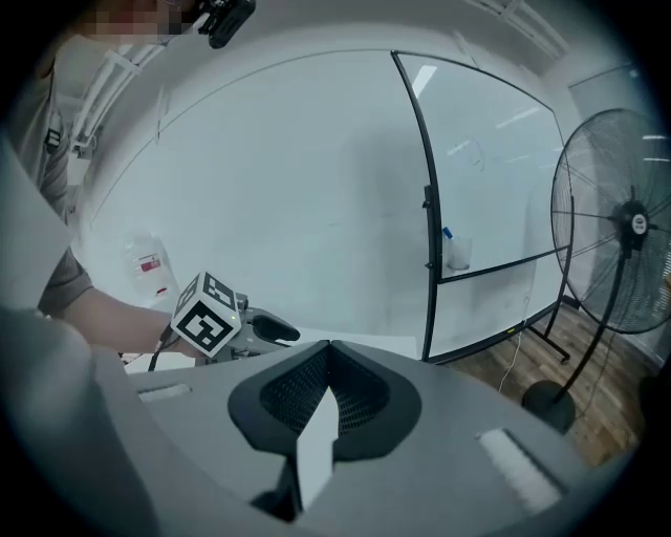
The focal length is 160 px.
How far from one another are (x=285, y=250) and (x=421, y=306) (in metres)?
0.811

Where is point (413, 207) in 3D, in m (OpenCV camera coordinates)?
(0.377, -0.288, 0.694)

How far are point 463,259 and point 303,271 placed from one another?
0.690m

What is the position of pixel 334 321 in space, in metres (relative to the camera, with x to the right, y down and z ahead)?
(-0.003, 0.314, 0.876)

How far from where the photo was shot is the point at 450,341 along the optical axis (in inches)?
34.09

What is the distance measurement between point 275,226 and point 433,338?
115.0 cm

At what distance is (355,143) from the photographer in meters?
0.635

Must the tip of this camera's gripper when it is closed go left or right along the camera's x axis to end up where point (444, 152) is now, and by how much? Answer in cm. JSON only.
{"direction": "right", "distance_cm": 34.0}

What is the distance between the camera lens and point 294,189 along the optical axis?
2.327ft

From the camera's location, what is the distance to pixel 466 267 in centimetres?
39.6

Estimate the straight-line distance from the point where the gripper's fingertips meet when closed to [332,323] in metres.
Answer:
0.821

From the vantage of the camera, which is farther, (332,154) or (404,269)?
(404,269)

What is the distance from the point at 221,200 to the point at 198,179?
0.250 metres

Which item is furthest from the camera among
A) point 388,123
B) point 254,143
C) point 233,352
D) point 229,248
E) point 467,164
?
point 229,248

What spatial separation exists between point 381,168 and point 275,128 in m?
0.578

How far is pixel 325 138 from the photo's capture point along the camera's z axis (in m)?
0.637

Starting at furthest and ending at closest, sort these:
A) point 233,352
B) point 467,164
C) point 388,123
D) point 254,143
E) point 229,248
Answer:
1. point 229,248
2. point 254,143
3. point 388,123
4. point 467,164
5. point 233,352

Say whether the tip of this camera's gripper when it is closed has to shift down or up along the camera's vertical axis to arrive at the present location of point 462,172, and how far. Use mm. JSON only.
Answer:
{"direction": "up", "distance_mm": 351}

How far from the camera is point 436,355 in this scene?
900 millimetres

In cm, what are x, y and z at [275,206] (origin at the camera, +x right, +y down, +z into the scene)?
(-30.1, -30.3, 73.5)

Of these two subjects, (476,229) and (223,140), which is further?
(223,140)

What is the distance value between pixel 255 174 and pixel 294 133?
0.284 m

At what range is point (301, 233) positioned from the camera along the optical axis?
0.763 metres

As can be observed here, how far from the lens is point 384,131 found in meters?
0.608

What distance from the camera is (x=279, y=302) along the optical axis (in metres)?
0.869

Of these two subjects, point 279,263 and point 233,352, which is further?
point 279,263

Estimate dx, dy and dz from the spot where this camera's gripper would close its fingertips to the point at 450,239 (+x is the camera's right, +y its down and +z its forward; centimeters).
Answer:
(35.9, -13.6, 31.4)
